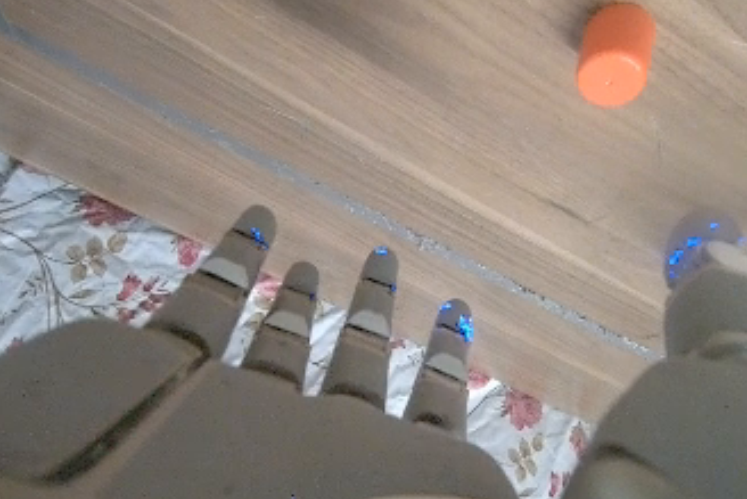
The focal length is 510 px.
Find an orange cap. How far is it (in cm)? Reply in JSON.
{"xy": [616, 55], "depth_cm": 18.6}
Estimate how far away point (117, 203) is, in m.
0.556
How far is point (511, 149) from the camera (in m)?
0.285
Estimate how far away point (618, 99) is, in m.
0.201
